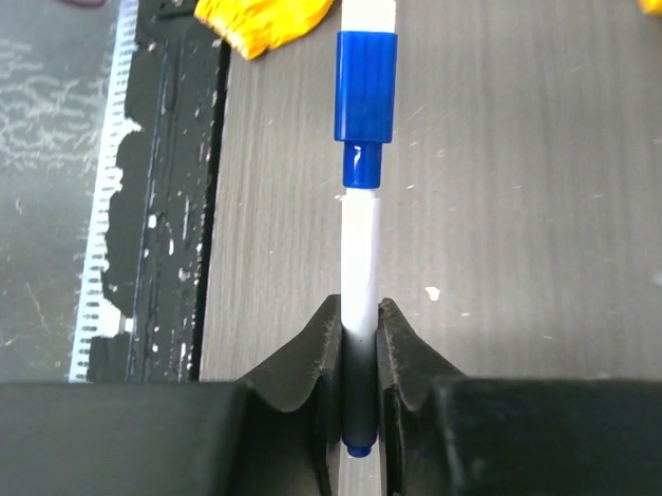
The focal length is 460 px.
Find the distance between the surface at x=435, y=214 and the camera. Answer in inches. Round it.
~13 in.
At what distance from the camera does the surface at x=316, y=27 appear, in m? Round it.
~0.40 m.
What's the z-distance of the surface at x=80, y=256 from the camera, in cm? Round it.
~45 cm.
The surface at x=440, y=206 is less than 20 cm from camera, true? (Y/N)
N.
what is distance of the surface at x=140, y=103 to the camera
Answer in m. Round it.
~0.46 m.
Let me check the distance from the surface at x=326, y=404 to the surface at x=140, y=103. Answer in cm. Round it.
~45 cm.
